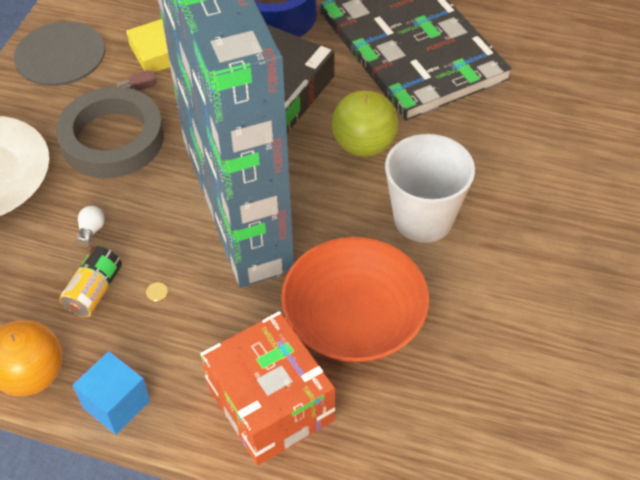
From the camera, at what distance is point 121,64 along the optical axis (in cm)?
111.5

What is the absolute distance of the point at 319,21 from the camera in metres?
1.156

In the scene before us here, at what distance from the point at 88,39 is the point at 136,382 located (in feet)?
1.607

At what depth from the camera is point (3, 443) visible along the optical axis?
1.779 m

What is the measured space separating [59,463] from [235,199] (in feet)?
3.634

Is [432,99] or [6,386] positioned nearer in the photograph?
[6,386]

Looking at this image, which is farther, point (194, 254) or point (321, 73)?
point (321, 73)

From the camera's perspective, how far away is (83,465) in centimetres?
175.2

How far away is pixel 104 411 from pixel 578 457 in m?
0.403

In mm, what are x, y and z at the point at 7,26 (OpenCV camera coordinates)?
(-799, -546, 2463)

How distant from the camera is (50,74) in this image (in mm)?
1101

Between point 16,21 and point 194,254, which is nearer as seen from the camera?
point 194,254

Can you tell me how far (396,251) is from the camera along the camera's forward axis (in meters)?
0.910

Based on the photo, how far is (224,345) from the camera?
2.685 ft

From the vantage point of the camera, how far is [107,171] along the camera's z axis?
1004mm

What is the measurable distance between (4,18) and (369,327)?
1.918 meters

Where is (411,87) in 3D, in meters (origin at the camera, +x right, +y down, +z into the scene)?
(0.101, -0.169, 1.065)
